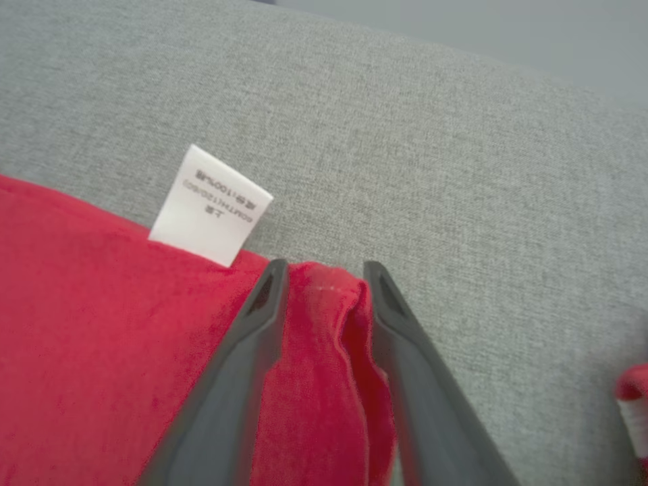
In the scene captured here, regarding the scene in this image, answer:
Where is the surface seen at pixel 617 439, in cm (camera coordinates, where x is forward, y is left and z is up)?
(10.7, -9.6, -6.4)

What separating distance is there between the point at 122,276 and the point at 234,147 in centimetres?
6.3

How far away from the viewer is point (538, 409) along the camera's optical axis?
0.107 metres

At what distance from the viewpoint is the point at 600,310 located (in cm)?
12.5

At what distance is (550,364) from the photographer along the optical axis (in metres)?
0.114

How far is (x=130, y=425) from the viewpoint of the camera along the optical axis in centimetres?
9.3

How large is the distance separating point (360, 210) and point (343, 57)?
0.094 m

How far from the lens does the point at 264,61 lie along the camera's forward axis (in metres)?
0.160

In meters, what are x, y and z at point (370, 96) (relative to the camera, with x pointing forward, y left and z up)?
(0.159, -0.022, 0.070)

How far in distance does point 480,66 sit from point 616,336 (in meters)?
0.148

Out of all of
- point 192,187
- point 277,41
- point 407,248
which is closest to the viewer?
point 192,187

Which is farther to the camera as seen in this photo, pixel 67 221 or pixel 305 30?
pixel 305 30

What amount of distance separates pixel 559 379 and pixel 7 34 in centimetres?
27.6

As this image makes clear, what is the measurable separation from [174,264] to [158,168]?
0.039 metres

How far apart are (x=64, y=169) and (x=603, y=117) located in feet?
0.857

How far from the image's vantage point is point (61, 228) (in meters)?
0.111

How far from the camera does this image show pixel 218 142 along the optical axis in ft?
0.434

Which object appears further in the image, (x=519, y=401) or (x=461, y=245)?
(x=461, y=245)

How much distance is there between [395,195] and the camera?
0.438ft

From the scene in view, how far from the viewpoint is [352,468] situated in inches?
3.73

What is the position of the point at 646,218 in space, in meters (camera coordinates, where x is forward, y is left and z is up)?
(0.150, -0.147, 0.011)

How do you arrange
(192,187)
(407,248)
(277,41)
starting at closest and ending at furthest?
(192,187), (407,248), (277,41)

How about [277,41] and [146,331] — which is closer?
[146,331]
